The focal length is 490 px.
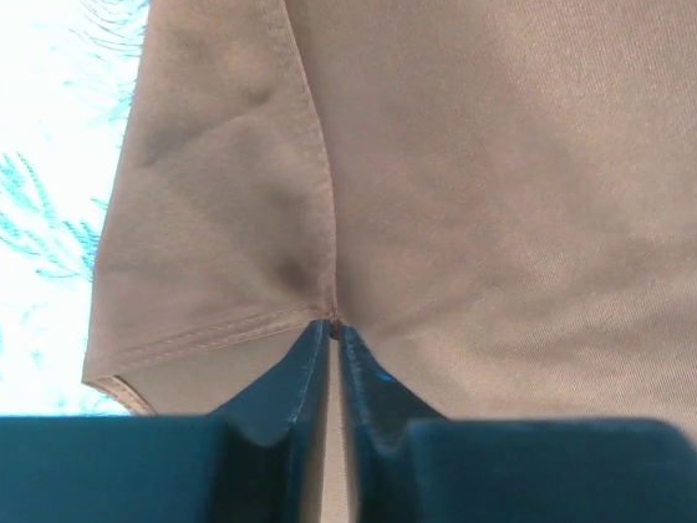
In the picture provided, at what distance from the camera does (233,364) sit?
172 millimetres

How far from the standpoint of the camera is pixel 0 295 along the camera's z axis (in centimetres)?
18.3

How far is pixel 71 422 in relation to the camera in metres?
0.03

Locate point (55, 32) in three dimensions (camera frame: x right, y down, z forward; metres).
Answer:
(-0.083, -0.065, 0.138)

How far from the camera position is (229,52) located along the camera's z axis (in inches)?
5.10

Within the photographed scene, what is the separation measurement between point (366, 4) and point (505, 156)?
2.04 inches

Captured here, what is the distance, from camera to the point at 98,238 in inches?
6.37

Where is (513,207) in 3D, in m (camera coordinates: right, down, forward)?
(0.045, -0.015, 0.135)

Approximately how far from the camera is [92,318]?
17.2 centimetres

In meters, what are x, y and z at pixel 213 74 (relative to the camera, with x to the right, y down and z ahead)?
(-0.037, -0.051, 0.133)

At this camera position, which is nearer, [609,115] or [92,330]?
[609,115]

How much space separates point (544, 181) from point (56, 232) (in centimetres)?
15.8

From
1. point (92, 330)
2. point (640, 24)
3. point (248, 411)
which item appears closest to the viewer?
point (248, 411)

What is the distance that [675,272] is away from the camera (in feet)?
0.44

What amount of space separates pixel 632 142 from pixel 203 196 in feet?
0.39

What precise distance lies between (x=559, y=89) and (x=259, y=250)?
0.09 metres

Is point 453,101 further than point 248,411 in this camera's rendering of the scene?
Yes

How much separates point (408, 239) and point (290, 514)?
0.297ft

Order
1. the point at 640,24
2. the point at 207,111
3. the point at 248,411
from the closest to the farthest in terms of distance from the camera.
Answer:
the point at 248,411 < the point at 640,24 < the point at 207,111

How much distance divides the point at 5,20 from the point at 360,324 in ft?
0.45

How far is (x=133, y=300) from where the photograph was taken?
6.50 inches

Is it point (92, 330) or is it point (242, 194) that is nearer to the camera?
point (242, 194)

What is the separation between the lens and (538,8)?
11.5cm
